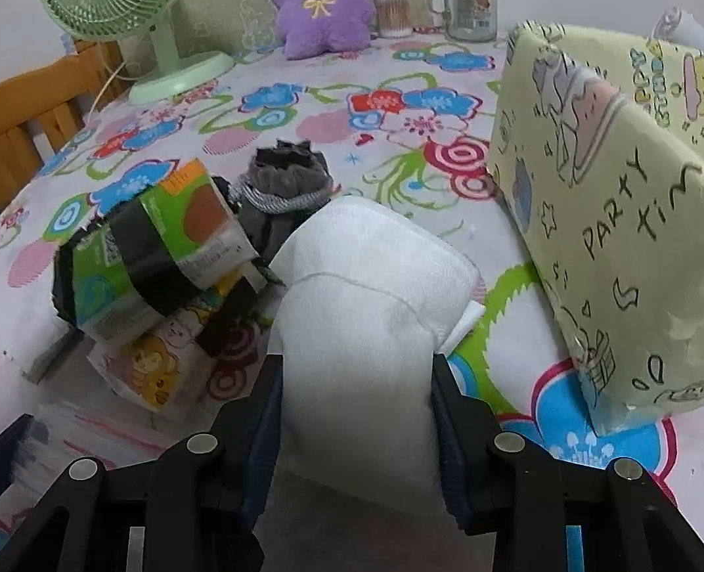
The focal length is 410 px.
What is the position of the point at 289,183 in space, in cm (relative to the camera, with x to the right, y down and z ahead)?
(-2.6, -4.3, 16.4)

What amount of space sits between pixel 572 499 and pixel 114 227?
176 mm

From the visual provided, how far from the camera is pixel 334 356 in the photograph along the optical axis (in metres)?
0.101

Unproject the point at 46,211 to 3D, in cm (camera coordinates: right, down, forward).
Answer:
(-29.2, -6.7, 30.0)

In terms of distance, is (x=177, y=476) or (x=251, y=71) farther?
(x=251, y=71)

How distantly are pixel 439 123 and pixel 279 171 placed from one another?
181 millimetres

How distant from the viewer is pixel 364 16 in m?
0.465

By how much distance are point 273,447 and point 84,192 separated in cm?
33.2

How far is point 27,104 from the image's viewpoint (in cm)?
56.6

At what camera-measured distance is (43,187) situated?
1.134ft

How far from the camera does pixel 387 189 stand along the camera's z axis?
0.237 metres

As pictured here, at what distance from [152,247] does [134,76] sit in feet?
2.238

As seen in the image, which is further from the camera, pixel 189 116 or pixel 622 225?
pixel 189 116

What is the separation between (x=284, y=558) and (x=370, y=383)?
0.071 m

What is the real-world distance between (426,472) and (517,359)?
2.92 inches

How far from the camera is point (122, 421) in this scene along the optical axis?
0.149 m

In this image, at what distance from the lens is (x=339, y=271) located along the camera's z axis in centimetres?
11.4

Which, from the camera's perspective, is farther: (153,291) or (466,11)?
(466,11)

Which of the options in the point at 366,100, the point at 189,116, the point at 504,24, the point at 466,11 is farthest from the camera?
the point at 504,24

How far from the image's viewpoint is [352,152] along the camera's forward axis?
0.899 feet

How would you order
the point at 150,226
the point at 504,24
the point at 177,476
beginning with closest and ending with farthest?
the point at 177,476 → the point at 150,226 → the point at 504,24

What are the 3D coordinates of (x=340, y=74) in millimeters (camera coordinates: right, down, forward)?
(-13, -237, 412)

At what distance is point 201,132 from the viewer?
0.348 metres
